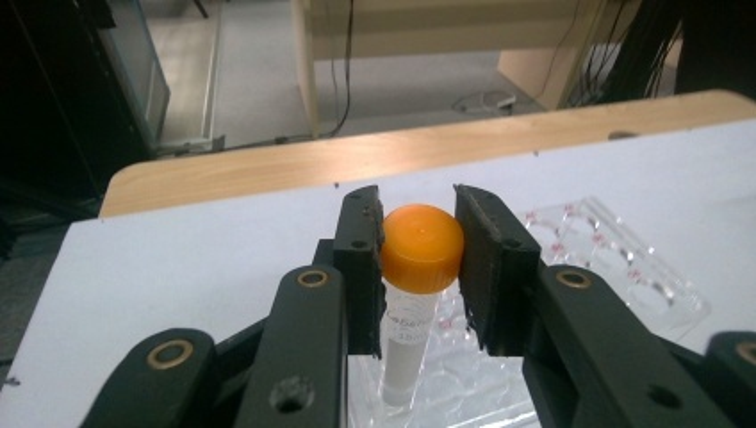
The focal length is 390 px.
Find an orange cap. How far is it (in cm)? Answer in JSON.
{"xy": [423, 245], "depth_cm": 9.7}
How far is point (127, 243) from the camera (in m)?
0.28
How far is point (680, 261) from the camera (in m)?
0.28
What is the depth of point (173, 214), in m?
0.30
